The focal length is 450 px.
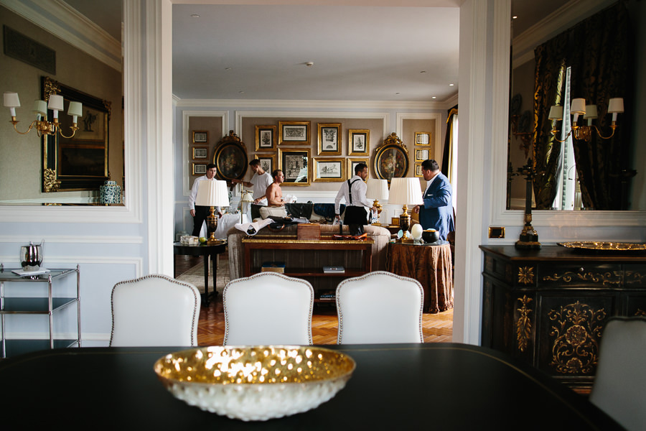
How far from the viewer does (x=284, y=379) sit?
1292 mm

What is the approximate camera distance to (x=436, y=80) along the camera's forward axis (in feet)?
24.5

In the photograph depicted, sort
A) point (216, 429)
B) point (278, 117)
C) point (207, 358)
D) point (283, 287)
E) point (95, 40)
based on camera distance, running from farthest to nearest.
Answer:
point (278, 117), point (95, 40), point (283, 287), point (207, 358), point (216, 429)

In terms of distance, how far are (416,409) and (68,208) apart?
2.85m

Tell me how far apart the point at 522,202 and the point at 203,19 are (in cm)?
369

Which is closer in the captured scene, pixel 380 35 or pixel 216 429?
pixel 216 429

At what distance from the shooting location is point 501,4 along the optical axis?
3.05m

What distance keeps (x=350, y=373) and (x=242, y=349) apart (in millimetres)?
412

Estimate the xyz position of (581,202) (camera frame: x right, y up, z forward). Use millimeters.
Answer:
(1861, 90, 3234)

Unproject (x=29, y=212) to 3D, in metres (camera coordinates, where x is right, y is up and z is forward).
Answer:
(-2.04, 0.02, 3.13)

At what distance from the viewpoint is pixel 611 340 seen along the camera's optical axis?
1411 mm

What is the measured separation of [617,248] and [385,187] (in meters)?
3.60

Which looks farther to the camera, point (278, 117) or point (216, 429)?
point (278, 117)

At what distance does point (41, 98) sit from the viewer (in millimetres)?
3164

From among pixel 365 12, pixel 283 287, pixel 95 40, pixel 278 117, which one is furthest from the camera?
pixel 278 117

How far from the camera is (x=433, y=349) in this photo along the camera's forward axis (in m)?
1.65

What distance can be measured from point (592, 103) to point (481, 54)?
929mm

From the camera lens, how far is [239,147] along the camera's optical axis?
922 cm

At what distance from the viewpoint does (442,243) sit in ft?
15.0

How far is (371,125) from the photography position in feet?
30.9

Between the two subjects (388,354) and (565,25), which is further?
(565,25)

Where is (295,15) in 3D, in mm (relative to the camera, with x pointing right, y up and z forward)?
(-283, 2051, 4613)

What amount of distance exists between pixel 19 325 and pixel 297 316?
2.42 m
